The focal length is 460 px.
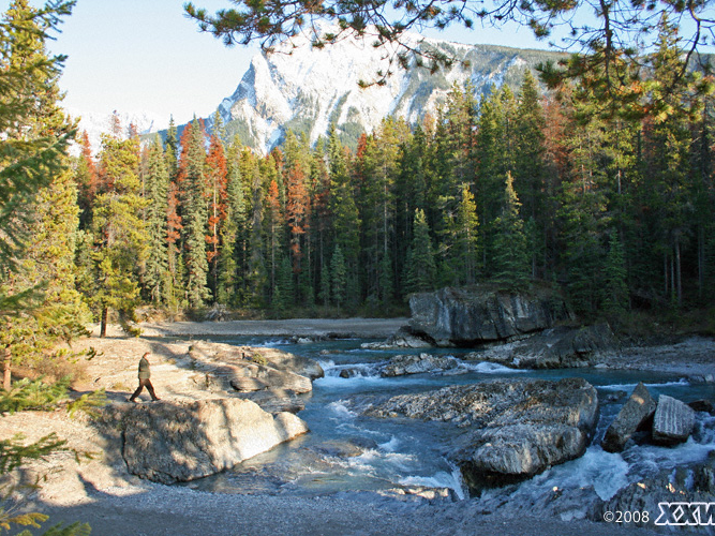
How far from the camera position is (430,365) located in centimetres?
2325

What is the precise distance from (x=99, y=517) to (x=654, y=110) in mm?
10772

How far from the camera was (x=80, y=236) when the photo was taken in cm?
2783

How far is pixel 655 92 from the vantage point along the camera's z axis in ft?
21.6

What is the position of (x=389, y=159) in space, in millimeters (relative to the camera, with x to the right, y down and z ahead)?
(3452, -11740, 49999)

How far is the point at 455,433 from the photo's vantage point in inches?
517

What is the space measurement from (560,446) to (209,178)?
51725 mm

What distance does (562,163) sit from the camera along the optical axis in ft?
133

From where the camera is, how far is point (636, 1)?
631 cm

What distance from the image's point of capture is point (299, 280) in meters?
55.1

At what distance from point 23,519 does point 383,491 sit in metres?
7.34

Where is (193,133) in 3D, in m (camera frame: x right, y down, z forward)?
(-19.31, -15.82, 54.31)

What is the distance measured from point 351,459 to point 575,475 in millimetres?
5066

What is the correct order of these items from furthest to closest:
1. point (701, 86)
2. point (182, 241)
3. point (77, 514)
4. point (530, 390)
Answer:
point (182, 241)
point (530, 390)
point (77, 514)
point (701, 86)

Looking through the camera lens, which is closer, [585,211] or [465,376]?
[465,376]

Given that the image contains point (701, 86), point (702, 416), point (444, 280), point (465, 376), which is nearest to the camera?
point (701, 86)

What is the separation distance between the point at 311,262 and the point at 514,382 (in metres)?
43.9

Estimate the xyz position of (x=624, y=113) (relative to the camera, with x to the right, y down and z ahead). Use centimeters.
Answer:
(389, -226, 679)

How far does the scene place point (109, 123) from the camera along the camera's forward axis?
2244 inches

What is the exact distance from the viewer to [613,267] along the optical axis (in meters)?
30.2

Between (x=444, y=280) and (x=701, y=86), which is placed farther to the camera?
(x=444, y=280)

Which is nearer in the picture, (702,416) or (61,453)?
(61,453)

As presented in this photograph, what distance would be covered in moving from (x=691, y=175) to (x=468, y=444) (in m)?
32.8
